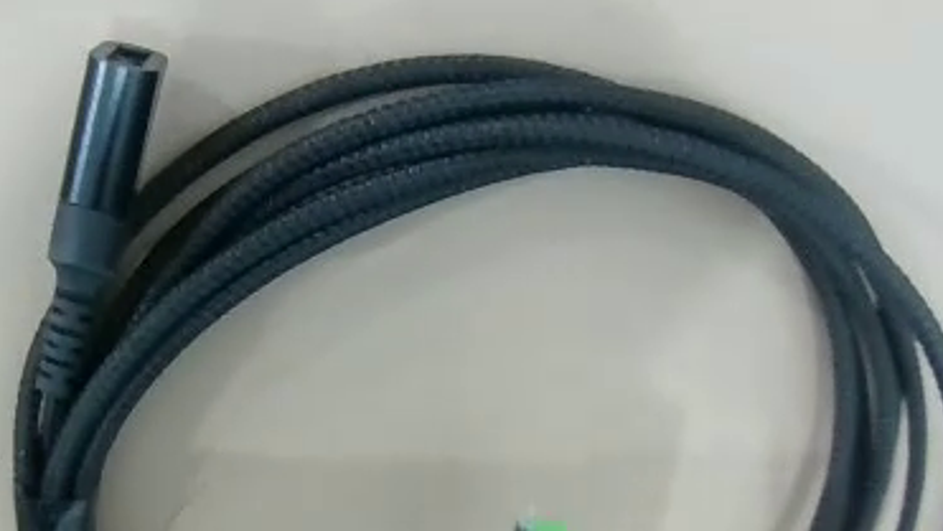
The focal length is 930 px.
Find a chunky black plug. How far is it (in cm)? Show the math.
Location: (120, 74)
Opposite edges: (57, 213), (129, 229)
Span in pixels = √((129 − 57)² + (229 − 213)²) = 74 px
True span ≈ 1.0 cm
Depth = focal length × true span ÷ span in pixels = 930 × 1.0 ÷ 74 = 12.6 cm
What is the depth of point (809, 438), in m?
0.160
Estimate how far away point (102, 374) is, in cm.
13.7
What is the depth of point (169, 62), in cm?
13.4
